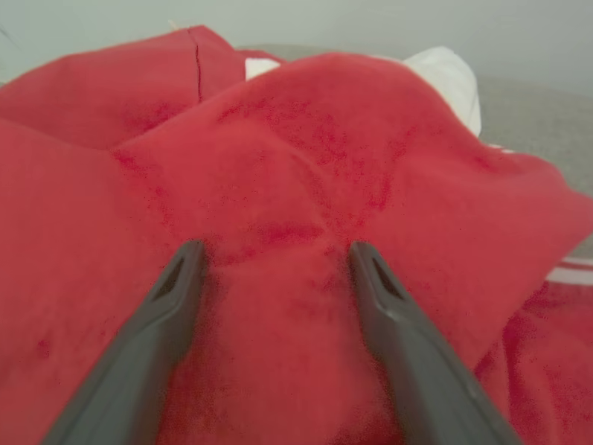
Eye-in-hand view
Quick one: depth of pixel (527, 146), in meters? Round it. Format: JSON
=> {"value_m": 0.19}
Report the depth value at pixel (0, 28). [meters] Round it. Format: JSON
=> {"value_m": 0.48}
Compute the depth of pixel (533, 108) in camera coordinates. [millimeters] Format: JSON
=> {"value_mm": 210}
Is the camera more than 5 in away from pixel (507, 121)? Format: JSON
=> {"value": true}
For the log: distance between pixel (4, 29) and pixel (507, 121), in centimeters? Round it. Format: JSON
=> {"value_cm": 64}
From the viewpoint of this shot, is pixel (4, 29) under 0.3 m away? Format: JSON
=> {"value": false}
